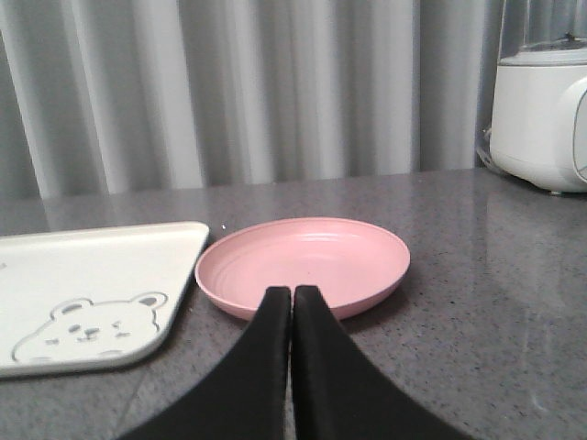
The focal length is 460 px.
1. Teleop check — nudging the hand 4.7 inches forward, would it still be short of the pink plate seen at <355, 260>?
yes
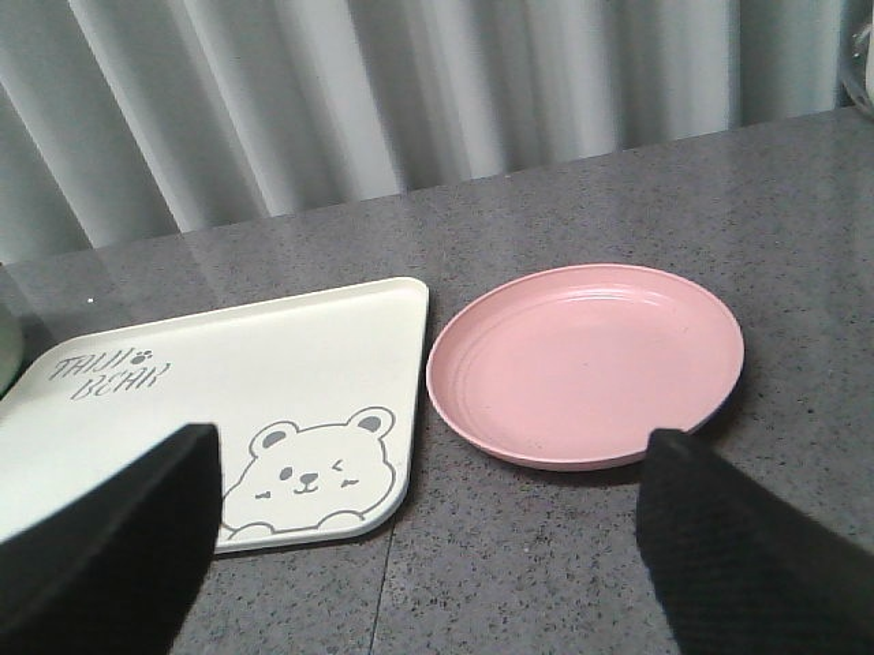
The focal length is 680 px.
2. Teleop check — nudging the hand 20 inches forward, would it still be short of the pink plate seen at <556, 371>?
no
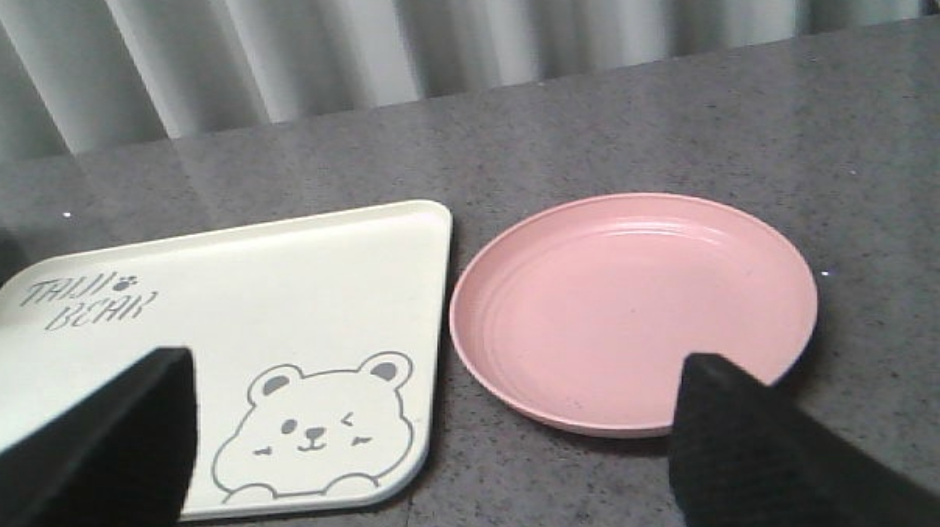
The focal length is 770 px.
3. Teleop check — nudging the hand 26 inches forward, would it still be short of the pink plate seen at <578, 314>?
no
